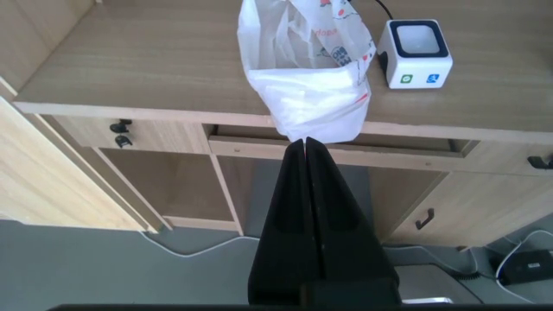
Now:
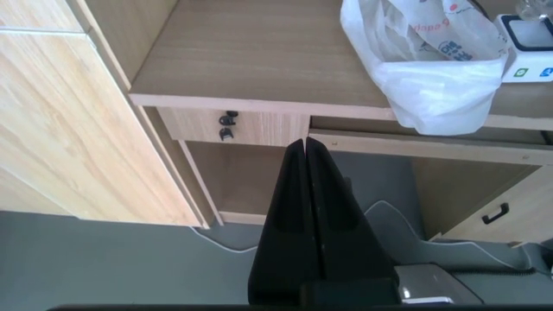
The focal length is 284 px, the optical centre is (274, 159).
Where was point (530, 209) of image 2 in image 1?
[459, 214]
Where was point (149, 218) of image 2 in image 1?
[91, 222]
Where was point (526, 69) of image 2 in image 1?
[411, 75]
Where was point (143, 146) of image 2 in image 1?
[53, 153]
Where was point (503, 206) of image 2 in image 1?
[429, 211]
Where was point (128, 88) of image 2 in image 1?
[14, 96]
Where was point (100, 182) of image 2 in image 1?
[28, 188]
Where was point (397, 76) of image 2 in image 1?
[263, 84]
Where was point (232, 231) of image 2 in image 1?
[181, 235]
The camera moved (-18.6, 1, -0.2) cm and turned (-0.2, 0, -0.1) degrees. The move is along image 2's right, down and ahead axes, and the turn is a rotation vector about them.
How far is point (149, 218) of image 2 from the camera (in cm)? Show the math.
Match in image 1: (91, 222)
Lens distortion: small
Corrected for the turn = (91, 222) rotated by (0.2, 0, 0.1) degrees = (91, 221)
Parallax in x = 91 - 149 = -58 px
Pixels from centre = 91 - 274 = -183 px
Depth = (focal length × move right - pixels from centre × move ahead) / parallax = (284 × (-18.6) - (-183) × (-0.2)) / (-58) = (-5282.4 - 36.6) / (-58) = -5319 / (-58) = 91.7 cm
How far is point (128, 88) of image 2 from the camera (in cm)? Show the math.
Match in image 1: (14, 96)
Lens distortion: small
Corrected for the turn = (14, 96) rotated by (0.2, 0, 0.1) degrees = (14, 95)
Parallax in x = 14 - 128 = -114 px
Pixels from centre = 14 - 274 = -260 px
Depth = (focal length × move right - pixels from centre × move ahead) / parallax = (284 × (-18.6) - (-260) × (-0.2)) / (-114) = (-5282.4 - 52) / (-114) = -5334.4 / (-114) = 46.8 cm
